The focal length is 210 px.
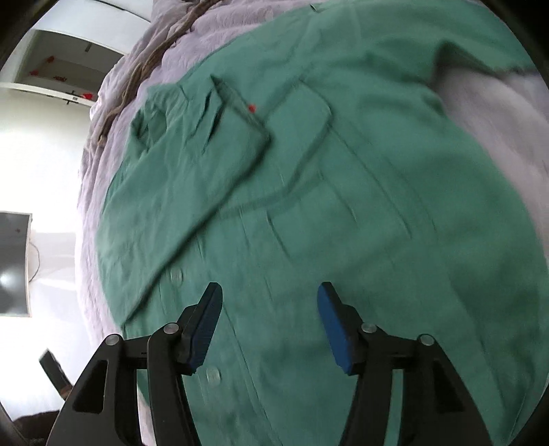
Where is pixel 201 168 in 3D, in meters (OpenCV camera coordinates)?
(-0.068, -0.065, 0.195)

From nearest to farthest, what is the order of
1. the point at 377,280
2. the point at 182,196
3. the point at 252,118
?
1. the point at 377,280
2. the point at 252,118
3. the point at 182,196

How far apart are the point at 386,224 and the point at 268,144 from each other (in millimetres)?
99

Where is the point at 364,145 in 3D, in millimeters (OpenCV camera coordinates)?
(56, -52, 109)

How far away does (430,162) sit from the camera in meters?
0.085

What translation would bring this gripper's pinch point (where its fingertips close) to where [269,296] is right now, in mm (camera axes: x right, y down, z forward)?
(-2, 7, 12)

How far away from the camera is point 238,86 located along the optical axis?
0.543ft

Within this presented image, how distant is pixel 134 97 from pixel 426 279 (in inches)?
26.19

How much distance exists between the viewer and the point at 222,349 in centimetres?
15.6

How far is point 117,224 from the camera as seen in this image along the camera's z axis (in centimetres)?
26.3

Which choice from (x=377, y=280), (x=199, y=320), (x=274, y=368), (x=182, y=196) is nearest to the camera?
(x=199, y=320)

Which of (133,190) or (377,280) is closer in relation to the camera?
(377,280)

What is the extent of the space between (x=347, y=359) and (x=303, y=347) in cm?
6.2

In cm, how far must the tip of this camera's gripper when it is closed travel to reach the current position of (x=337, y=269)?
4.3

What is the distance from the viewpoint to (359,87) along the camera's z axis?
0.105 metres

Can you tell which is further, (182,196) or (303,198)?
(182,196)

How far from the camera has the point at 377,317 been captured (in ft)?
0.321

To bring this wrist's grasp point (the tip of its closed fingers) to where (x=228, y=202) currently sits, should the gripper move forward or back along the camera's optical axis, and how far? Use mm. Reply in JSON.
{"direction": "forward", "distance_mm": 44}

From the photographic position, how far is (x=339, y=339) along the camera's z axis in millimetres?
75

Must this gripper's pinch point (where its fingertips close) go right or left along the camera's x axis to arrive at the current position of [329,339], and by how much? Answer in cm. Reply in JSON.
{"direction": "right", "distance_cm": 2.6}

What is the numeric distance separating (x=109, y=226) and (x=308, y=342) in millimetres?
333

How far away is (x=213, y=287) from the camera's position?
11.1 centimetres

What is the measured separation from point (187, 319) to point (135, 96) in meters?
0.606

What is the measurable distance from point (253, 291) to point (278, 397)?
8.5 cm

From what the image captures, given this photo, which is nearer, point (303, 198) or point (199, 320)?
point (199, 320)

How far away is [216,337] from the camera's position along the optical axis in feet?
0.531

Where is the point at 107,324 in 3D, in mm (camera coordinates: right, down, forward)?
(-359, 201, 332)
